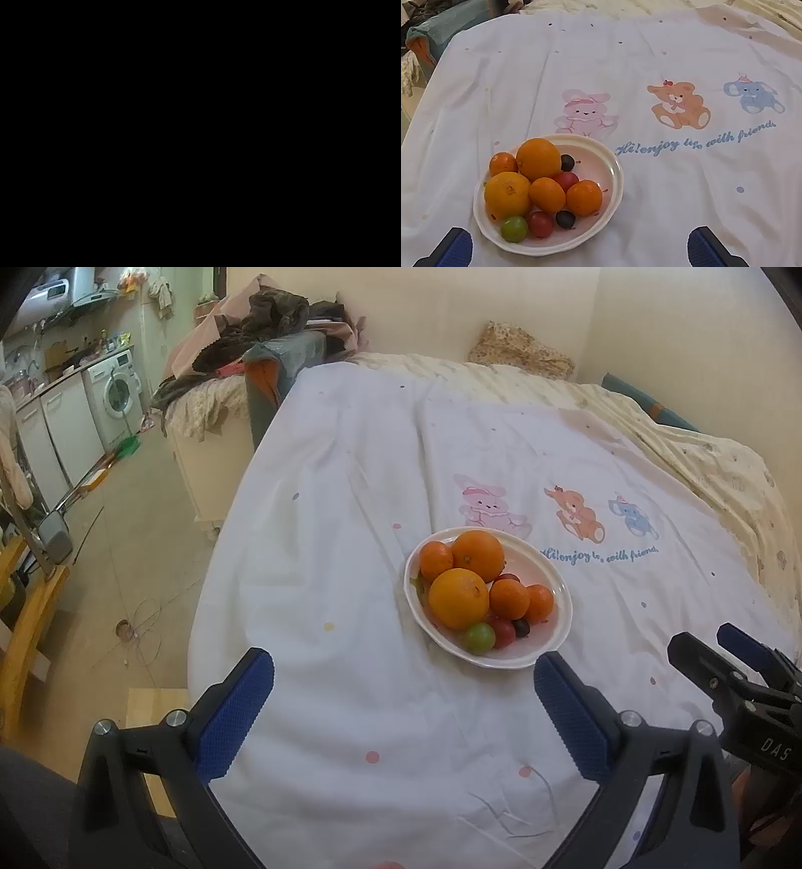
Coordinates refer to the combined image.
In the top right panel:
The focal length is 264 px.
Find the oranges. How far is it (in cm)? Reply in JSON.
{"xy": [508, 194], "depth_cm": 29.8}
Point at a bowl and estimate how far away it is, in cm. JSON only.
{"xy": [612, 195], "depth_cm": 31.3}
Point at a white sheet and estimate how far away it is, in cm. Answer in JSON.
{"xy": [676, 234], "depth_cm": 26.9}
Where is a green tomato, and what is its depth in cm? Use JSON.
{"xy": [514, 228], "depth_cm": 28.4}
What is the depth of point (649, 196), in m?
0.31
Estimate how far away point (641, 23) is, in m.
0.75
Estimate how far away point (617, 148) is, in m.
0.38
